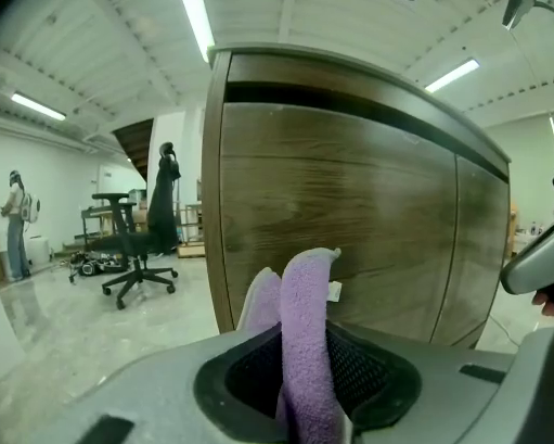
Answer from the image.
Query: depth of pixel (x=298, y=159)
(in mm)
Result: Its depth is about 163 mm.
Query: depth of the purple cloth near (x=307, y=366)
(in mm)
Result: Its depth is about 64 mm.
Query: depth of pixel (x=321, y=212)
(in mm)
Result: Its depth is about 167 mm.
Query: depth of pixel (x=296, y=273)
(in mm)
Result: Its depth is about 94 mm.
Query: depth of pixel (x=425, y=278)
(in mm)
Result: Its depth is about 186 mm.
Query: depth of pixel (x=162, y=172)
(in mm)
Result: Its depth is about 1102 mm.
